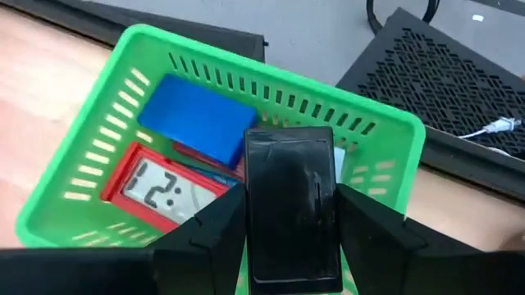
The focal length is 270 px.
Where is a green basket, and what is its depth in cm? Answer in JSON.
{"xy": [99, 165], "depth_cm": 13.8}
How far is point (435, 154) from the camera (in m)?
0.160
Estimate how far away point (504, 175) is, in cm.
15.5
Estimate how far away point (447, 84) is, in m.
0.469
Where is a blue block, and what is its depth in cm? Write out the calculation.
Position in the image: (198, 119)
Opposite edges: (186, 145), (212, 91)
Size in the image = sqrt((212 - 186)**2 + (145 - 91)**2) = 60 px
True size ~ 3.4 cm
Depth = focal length * true size / size in the image = 270 * 3.4 / 60 = 15.3 cm
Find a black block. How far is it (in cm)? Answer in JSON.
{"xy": [291, 206], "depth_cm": 9.6}
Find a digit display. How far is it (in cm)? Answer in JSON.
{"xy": [165, 192], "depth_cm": 14.1}
